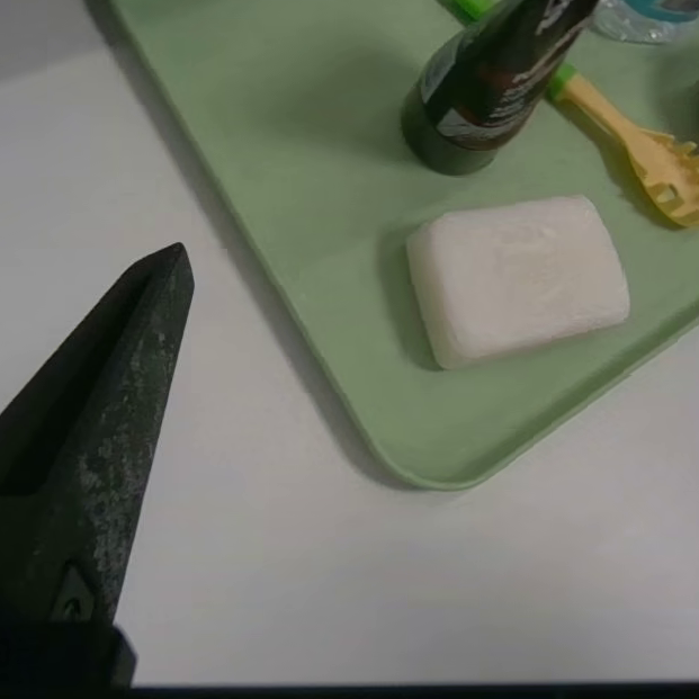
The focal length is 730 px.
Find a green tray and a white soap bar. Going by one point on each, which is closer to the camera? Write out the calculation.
Green tray: pixel (285, 19), depth ≈ 31.8 cm
White soap bar: pixel (520, 284), depth ≈ 28.6 cm
Depths: 28.6 < 31.8
Answer: white soap bar
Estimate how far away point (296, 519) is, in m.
0.261
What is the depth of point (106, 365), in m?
0.092
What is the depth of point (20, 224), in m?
0.260
